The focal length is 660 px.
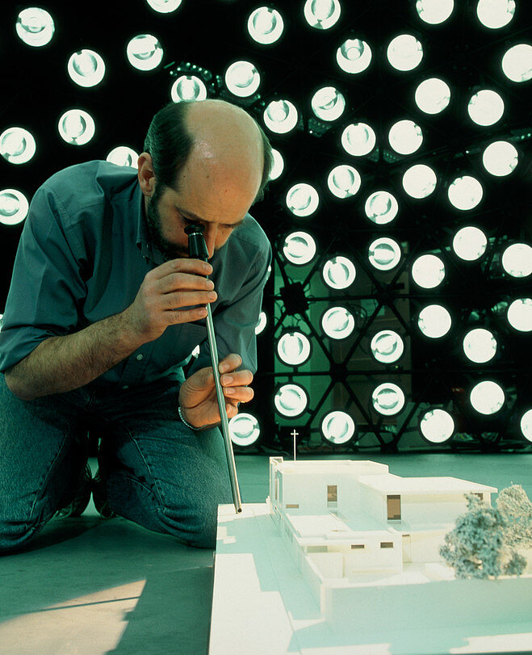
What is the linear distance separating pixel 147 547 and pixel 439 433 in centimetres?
315

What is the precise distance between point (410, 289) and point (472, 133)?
113 centimetres

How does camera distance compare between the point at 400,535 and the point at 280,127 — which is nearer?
the point at 400,535

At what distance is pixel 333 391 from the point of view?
4608 millimetres

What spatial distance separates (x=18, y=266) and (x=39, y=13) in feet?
10.0

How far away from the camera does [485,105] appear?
13.8 feet

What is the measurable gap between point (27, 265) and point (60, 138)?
2.83m

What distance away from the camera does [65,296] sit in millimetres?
1578

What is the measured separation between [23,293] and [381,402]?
131 inches

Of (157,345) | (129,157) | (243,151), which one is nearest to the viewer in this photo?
(243,151)

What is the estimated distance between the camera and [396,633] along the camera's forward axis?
0.66 metres

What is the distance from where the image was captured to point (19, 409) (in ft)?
5.64

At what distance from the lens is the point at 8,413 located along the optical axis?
172 cm

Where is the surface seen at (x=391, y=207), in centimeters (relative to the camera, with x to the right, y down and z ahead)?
(89, -84, 457)

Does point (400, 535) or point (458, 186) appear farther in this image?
point (458, 186)

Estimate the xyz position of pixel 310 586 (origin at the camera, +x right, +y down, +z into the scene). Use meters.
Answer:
(0.05, 0.30, 0.79)

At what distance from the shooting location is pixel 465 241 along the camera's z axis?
4.43 metres

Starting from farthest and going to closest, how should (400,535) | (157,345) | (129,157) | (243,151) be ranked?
(129,157), (157,345), (243,151), (400,535)

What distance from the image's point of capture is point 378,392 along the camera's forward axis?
4540 mm

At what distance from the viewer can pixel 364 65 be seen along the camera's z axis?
440 cm

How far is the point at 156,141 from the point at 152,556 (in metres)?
0.98

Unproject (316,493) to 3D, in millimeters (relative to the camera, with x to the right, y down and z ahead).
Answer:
(93, 308, 1241)

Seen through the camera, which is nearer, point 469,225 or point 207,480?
point 207,480
